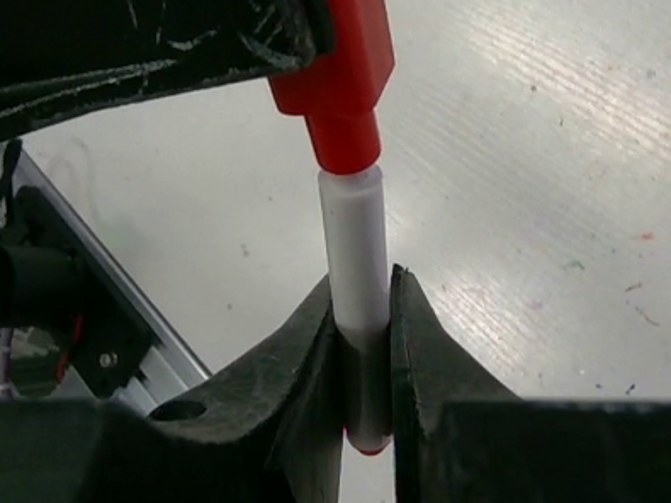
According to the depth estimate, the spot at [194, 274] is 0.50 meters from the camera.
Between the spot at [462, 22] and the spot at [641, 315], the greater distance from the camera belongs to the spot at [462, 22].
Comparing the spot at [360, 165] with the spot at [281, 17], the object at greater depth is the spot at [360, 165].
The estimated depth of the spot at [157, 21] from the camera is 0.07 meters.
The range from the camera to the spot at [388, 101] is 0.42 meters.
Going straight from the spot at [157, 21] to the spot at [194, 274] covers 0.44 meters.
